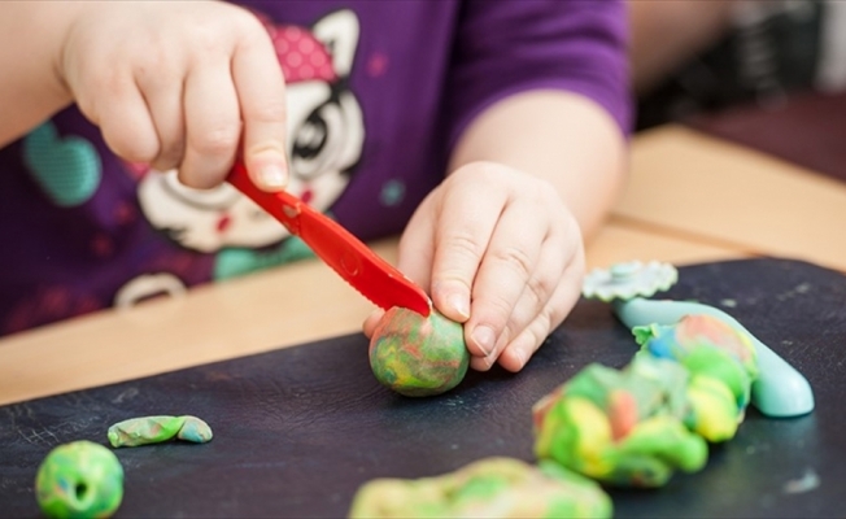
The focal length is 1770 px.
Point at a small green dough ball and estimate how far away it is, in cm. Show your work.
Location: (418, 352)
Edges: (370, 340), (469, 365)
Span in the image = √((469 - 370)² + (365 - 340)²) = 102 px
Real span ≈ 3.6 cm
Distance from the camera = focal length · real span / span in the image = 1770 · 3.6 / 102 = 62.5 cm
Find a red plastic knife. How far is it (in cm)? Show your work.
Location: (336, 247)
Edges: (232, 171), (427, 314)
Span in the image = √((427 - 232)² + (314 - 171)²) = 242 px
Real span ≈ 8.8 cm
Distance from the camera = focal length · real span / span in the image = 1770 · 8.8 / 242 = 64.4 cm
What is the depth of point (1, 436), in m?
0.639
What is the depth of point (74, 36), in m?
0.700
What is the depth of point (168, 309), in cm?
79.2
